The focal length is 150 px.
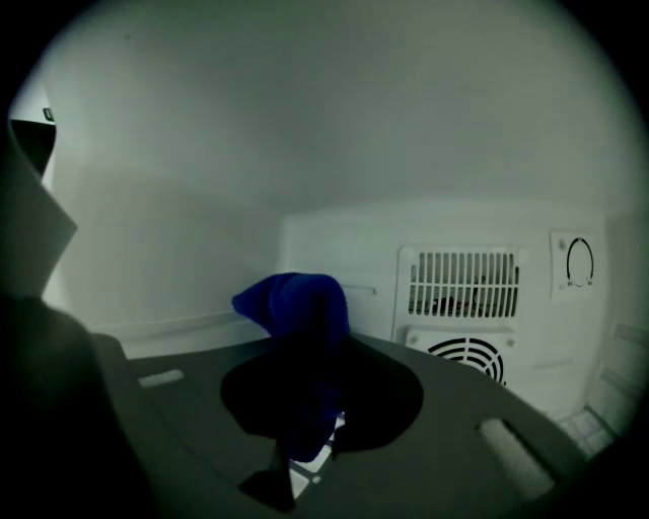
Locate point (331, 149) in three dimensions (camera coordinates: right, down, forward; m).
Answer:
(0.002, -0.052, 0.066)

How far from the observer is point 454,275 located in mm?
91

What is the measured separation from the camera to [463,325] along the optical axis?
0.269ft

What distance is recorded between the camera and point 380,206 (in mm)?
115

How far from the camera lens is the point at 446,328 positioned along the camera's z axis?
88 millimetres

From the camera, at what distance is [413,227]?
0.346 feet

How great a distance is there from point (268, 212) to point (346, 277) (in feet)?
0.314

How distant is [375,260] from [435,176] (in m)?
0.072

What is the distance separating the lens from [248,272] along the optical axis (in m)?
0.132

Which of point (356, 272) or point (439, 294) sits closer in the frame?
point (439, 294)

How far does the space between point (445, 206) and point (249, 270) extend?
170 mm

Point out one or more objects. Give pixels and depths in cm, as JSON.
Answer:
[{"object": "blue cloth", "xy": [294, 310], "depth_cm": 8.5}]

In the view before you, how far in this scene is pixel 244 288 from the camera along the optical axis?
128 millimetres

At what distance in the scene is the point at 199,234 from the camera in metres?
0.093

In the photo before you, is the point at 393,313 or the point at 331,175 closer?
the point at 331,175

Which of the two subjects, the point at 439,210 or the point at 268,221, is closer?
the point at 439,210

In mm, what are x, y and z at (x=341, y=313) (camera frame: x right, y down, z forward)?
(8, 34, 88)
